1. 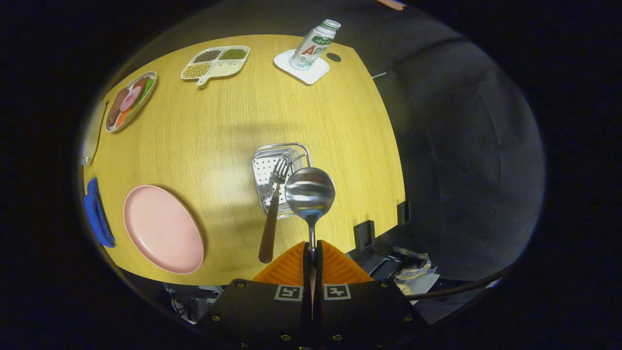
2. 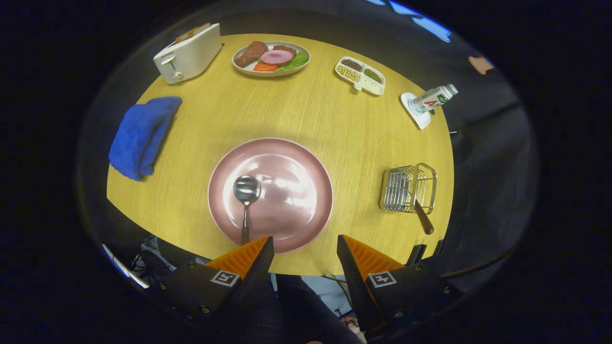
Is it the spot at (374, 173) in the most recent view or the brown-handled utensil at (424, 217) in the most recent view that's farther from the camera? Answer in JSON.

{"answer": "spot at (374, 173) in the most recent view"}

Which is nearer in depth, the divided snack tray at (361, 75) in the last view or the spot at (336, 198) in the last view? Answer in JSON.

{"answer": "spot at (336, 198) in the last view"}

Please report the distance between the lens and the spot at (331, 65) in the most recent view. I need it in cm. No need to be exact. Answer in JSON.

{"answer_cm": 35}

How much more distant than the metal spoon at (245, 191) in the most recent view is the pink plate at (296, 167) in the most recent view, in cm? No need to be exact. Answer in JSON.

{"answer_cm": 4}

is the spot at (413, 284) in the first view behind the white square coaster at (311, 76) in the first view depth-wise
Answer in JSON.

{"answer": true}

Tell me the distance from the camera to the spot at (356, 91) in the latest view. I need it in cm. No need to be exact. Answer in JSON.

{"answer_cm": 36}

